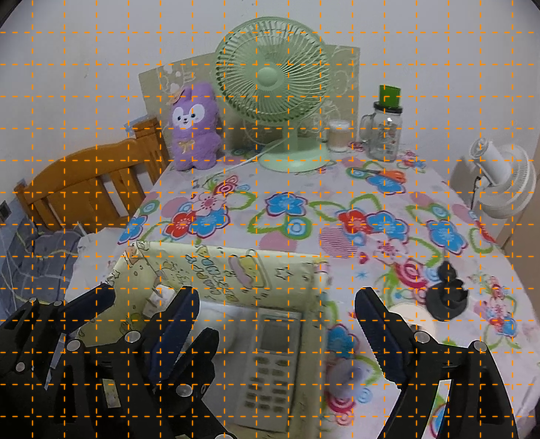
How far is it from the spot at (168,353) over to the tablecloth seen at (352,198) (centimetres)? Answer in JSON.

{"value_cm": 38.0}

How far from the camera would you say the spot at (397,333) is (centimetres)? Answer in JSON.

{"value_cm": 6.8}

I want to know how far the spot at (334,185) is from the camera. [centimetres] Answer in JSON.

{"value_cm": 42.4}

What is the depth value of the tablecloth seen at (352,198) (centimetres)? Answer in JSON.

{"value_cm": 38.9}

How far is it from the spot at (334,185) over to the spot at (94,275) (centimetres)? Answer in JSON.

{"value_cm": 54.7}

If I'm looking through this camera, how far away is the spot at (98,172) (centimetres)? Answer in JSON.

{"value_cm": 59.2}

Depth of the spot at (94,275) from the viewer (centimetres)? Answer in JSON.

{"value_cm": 38.1}

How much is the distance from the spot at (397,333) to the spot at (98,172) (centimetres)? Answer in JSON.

{"value_cm": 84.1}

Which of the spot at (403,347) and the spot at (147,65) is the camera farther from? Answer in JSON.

{"value": "spot at (147,65)"}

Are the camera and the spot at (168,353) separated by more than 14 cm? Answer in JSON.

{"value": false}

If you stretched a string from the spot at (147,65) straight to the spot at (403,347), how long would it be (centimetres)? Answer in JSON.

{"value_cm": 71.1}

